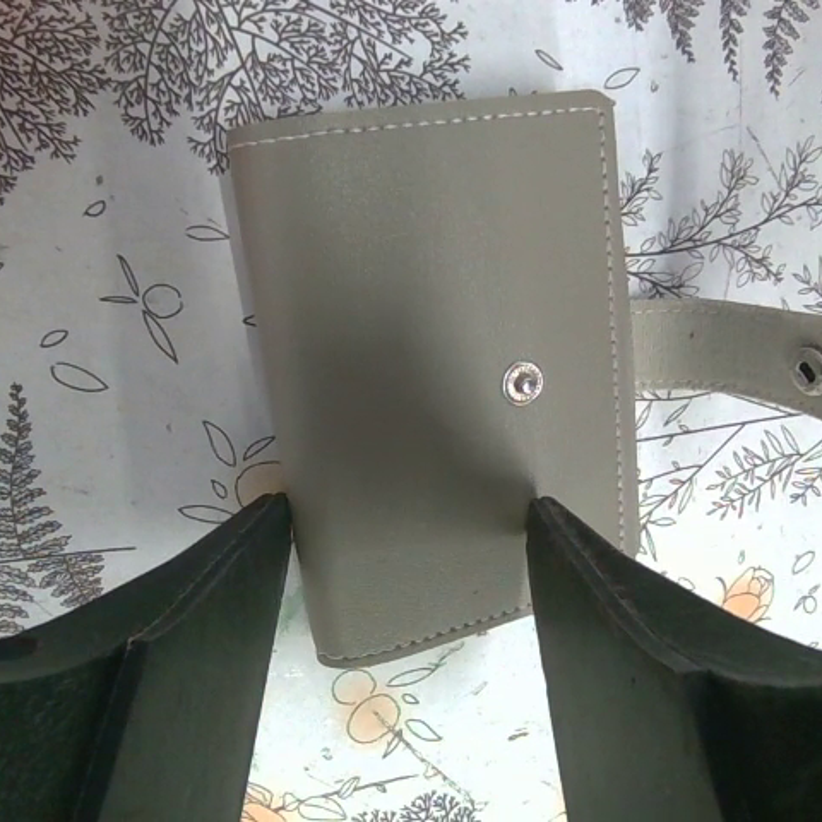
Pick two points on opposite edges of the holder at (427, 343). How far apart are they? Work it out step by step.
Actual size ~ 10.0 cm
Edge pixels: (271, 402), (749, 306)
Apparent size = sqrt((749 - 271)**2 + (402 - 306)**2) = 488 px
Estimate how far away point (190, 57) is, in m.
0.131
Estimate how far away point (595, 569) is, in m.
0.103
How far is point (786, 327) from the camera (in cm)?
14.3
